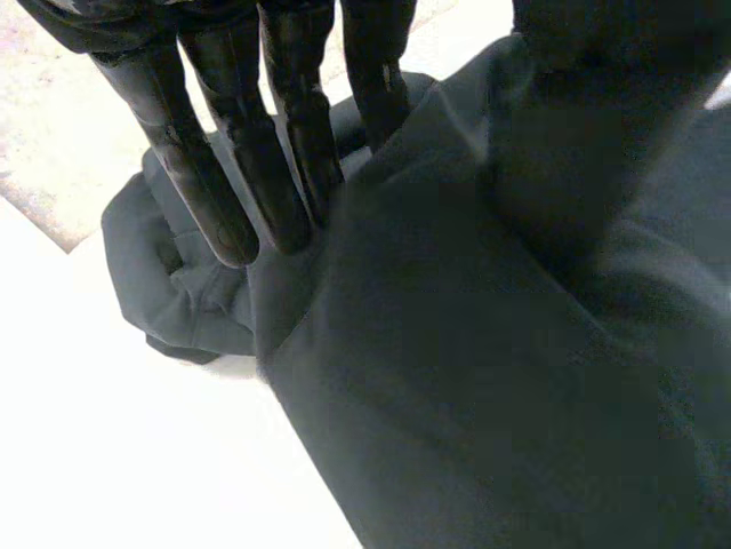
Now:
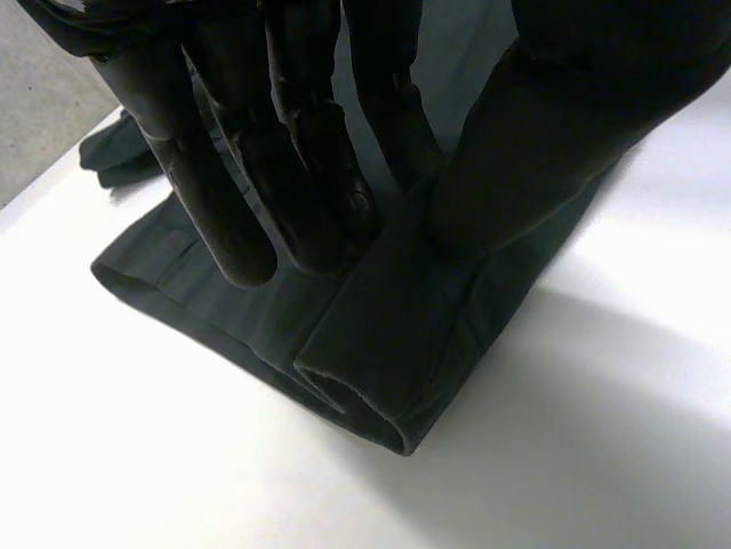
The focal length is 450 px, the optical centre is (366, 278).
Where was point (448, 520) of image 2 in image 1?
out of view
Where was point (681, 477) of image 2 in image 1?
out of view
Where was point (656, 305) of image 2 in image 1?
out of view
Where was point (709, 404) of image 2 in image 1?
out of view
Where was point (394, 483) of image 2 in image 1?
out of view
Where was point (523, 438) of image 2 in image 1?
out of view
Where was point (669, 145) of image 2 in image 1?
out of view
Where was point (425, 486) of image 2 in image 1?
out of view
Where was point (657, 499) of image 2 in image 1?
out of view
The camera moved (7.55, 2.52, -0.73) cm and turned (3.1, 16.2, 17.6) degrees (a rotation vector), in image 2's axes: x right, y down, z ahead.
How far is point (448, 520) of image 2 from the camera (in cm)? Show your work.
In image 1: out of view, so can't triangulate
Depth ~ 12.5 cm
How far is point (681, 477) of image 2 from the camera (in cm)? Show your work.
In image 1: out of view, so can't triangulate
Depth ~ 11.1 cm
